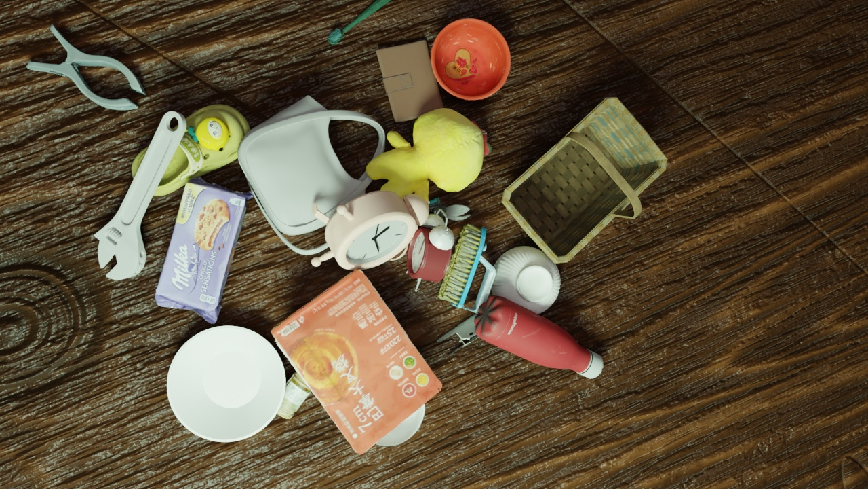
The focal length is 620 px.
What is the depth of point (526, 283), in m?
0.985
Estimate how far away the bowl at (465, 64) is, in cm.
100.9
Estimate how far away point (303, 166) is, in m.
0.921
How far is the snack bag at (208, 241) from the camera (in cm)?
94.5
